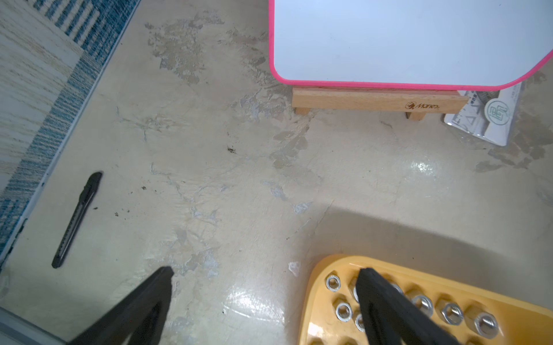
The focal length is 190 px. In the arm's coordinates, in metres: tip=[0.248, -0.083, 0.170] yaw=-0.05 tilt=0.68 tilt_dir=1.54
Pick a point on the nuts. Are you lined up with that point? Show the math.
Nuts: pixel (332, 282)
Where the gripper would land if lowered straight down: (270, 236)
Gap right in the picture ≈ 0.076 m
Gap up in the picture ≈ -0.049 m
Picture right, in the arm's axes = (cos(yaw), sin(yaw)) = (cos(-0.05), sin(-0.05)) = (0.999, -0.050)
Picture up, in the arm's axes = (-sin(yaw), cos(yaw)) = (0.050, 0.999)
Move = gap right * picture right + gap up * picture up = 0.076 * (0.999, -0.050) + (-0.049) * (0.050, 0.999) = (0.073, -0.053) m
New position = tip + move = (0.248, -0.083) + (0.073, -0.053) = (0.321, -0.136) m
Length of the move = sqrt(0.073^2 + (-0.053)^2) = 0.090 m
Lined up (within 0.02 m)? 0.090 >= 0.02, so no
